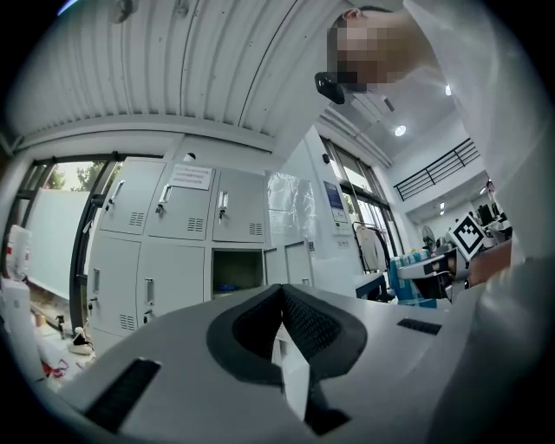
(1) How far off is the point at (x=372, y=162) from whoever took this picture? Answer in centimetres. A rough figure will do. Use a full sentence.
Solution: The point at (x=372, y=162) lies at roughly 487 cm from the camera.
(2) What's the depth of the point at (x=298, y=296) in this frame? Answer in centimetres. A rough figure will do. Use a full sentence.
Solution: The distance from the camera to the point at (x=298, y=296) is 8 cm.
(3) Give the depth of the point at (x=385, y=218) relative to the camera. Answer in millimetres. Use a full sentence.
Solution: The range from the camera to the point at (x=385, y=218) is 3574 mm.
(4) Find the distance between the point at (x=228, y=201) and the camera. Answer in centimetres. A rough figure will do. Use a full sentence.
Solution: Relative to the camera, the point at (x=228, y=201) sits at a depth of 65 cm.
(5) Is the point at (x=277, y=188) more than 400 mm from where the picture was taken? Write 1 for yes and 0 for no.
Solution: 1
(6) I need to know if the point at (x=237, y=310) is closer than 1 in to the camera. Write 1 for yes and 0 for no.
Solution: 0
